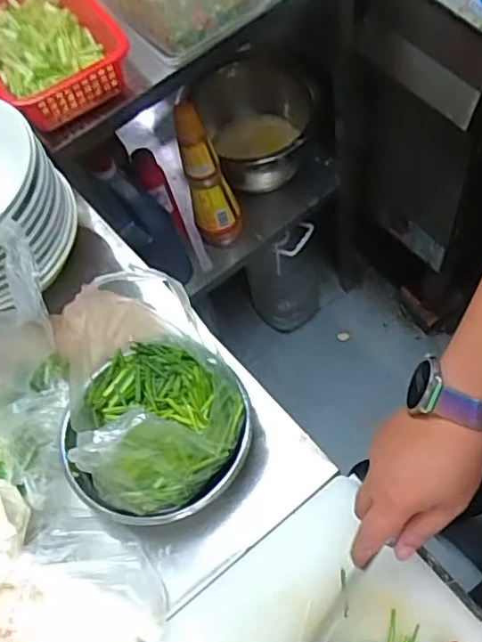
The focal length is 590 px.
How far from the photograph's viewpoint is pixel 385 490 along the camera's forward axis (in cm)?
41.8

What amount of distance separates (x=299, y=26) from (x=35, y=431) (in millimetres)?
887

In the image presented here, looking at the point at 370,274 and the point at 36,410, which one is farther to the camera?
the point at 370,274

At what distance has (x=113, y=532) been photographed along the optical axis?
509 millimetres

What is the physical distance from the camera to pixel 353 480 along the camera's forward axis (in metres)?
0.55

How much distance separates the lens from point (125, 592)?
0.51m

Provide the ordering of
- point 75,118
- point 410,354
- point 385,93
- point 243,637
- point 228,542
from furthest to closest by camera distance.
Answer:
point 410,354 > point 385,93 > point 75,118 > point 228,542 > point 243,637

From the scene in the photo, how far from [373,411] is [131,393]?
0.91 m

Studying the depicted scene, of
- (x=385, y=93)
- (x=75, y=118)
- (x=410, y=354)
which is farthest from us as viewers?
(x=410, y=354)

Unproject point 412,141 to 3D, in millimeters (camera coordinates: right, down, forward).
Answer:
(297, -295, 1058)

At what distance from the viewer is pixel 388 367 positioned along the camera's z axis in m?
1.42

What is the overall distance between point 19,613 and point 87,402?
0.633 feet

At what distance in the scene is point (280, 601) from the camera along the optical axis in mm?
496

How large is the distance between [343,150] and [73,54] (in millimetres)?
560

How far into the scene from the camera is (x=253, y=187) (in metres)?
1.20

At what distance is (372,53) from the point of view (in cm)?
96.9

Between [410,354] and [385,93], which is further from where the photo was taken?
[410,354]

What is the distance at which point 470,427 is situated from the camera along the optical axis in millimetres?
398

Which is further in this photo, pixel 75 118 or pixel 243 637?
pixel 75 118

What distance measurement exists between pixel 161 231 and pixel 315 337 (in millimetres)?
579

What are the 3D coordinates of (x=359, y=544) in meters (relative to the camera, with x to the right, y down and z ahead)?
(0.094, 0.178, 0.437)

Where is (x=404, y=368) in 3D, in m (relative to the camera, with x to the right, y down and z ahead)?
(0.400, 0.119, 1.407)

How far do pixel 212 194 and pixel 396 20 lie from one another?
0.39 metres
